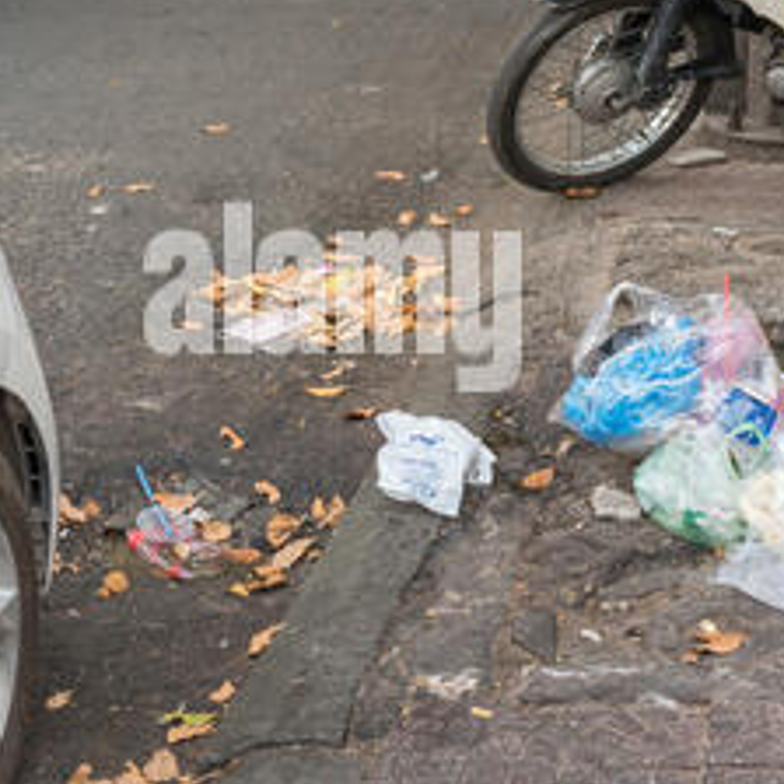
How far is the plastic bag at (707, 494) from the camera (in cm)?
409.0
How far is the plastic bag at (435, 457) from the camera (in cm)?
434.4
